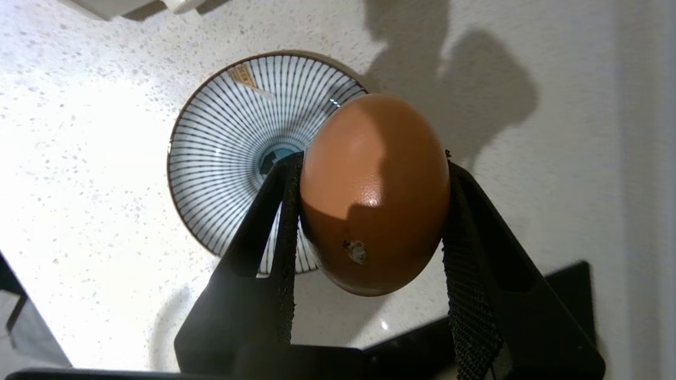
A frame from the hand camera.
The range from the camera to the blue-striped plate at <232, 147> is 0.287 m.
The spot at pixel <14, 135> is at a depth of 0.270 m.
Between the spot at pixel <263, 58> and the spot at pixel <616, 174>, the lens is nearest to the spot at pixel <263, 58>.
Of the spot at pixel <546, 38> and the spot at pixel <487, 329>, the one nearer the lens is the spot at pixel <487, 329>.
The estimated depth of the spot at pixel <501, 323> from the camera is 0.076 m.
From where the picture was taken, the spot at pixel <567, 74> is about 0.331 m away.
